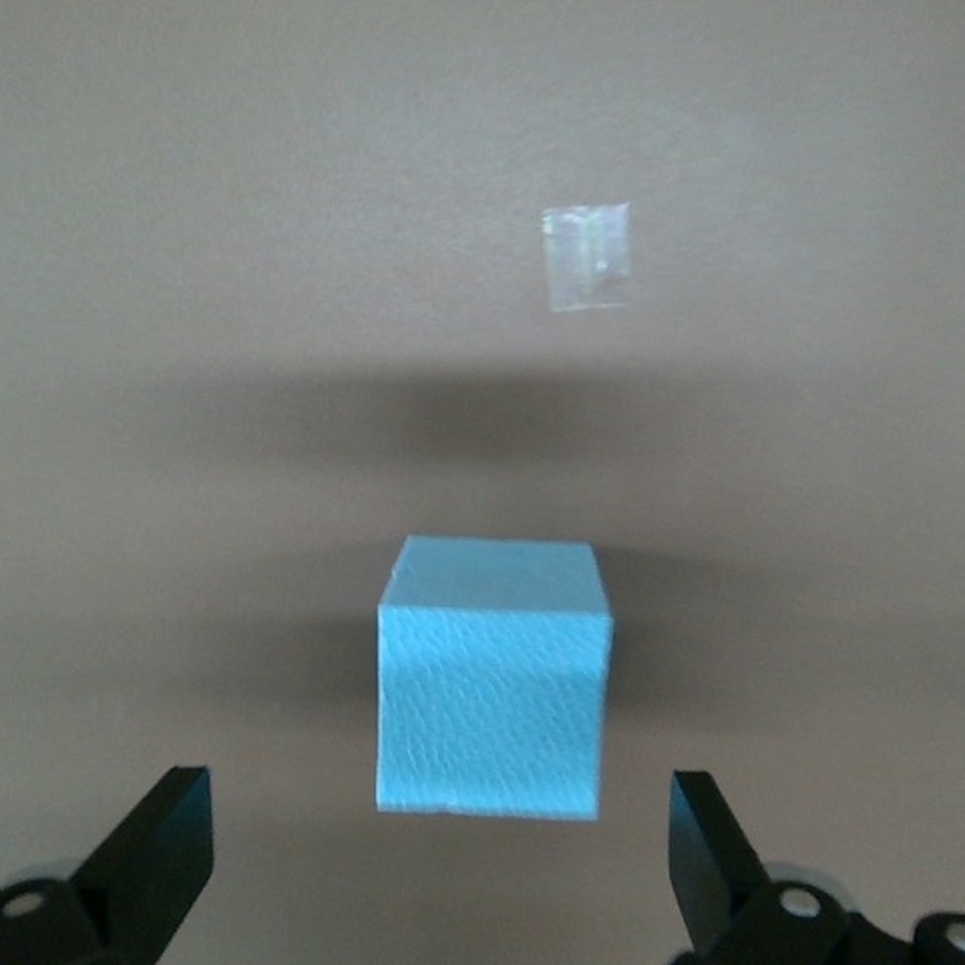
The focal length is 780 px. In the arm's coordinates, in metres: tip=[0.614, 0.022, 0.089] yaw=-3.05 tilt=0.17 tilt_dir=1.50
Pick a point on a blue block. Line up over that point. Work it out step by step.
Blue block: pixel (493, 624)
Spot straight below the gripper: (459, 673)
Offset right in the image ≈ 0.010 m
Offset up in the image ≈ 0.014 m
Image right, in the arm's axes = (cos(yaw), sin(yaw)) = (cos(-3.05), sin(-3.05)) = (-0.996, -0.091)
Image up, in the arm's axes = (-sin(yaw), cos(yaw)) = (0.091, -0.996)
Move = offset right × image right + offset up × image up = 0.010 × (-0.996, -0.091) + 0.014 × (0.091, -0.996) = (-0.009, -0.015) m
Target = tip + move = (0.614, 0.022) + (-0.009, -0.015) = (0.605, 0.007) m
Length of the move = √((-0.009)² + (-0.015)²) = 0.017 m
Already lined up (within 0.02 m)? 0.017 < 0.02, so yes
